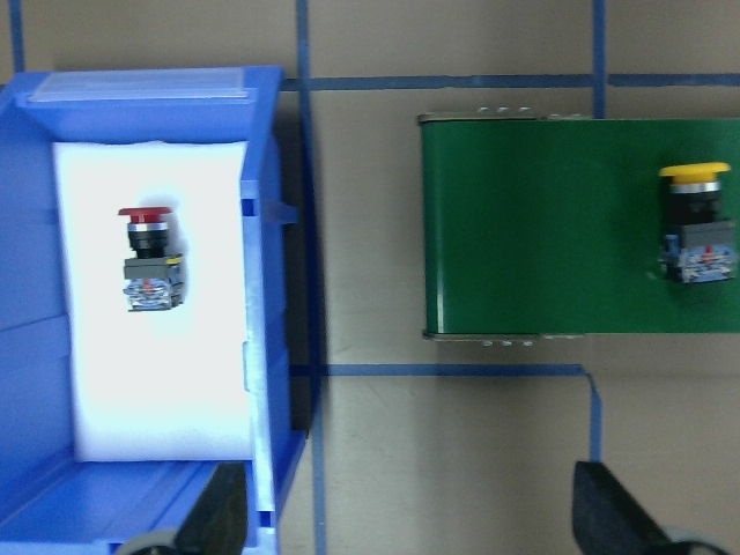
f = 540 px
> What's the camera depth reading for pixel [513, 143]?
About 37.6 cm.
> Is the separation between pixel [316, 391] and the camera under 30 cm?
No.
> Has pixel [387, 126] got more than 110 cm of space between it and the camera?
No.
> Work out how far pixel [301, 385] is from the camera's viewpoint.
About 46.7 cm.
> Find the depth of pixel [428, 498].
About 48.1 cm.
